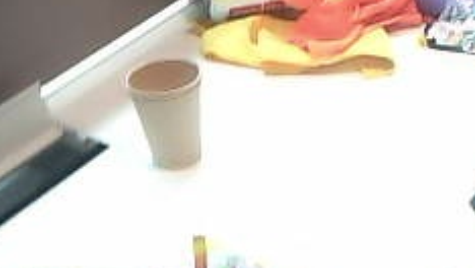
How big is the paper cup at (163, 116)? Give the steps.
Actual size ≈ 10.9 cm
Opposite edges: (163, 61), (163, 167)
Size in the image = 167 − 61 = 106 px
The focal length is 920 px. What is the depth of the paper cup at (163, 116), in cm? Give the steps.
Distance = focal length × actual size / size in the image = 920 × 10.9 / 106 = 94.6 cm
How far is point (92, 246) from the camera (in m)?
0.870
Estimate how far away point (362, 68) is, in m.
1.083
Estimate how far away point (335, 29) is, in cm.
110.7
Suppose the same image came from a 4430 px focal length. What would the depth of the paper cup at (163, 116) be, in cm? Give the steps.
Distance = focal length × actual size / size in the image = 4430 × 10.9 / 106 = 455.5 cm
